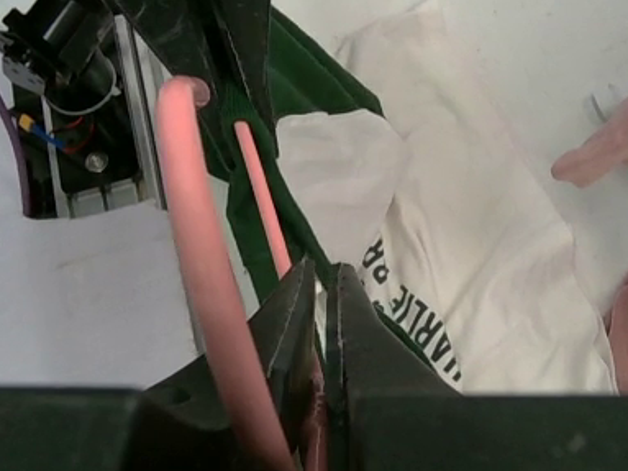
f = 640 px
- Camera-to-pixel 545,381 range? No need to be exact.
- about 497 millimeters
- Camera-to-pixel 443,25 range? No need to be exact.
- about 596 millimeters
- Camera-to-pixel 135,289 range? No need to be exact.
- about 543 millimeters
- Camera-to-pixel 597,386 range? No need to be exact.
- about 486 millimeters
- Camera-to-pixel 489,353 range? No need to be exact.
- about 507 millimeters
- Camera-to-pixel 310,292 range? No need to be exact.
- about 121 millimeters
- distance pixel 597,386 and pixel 597,204
No need to be exact.
- about 155 millimeters
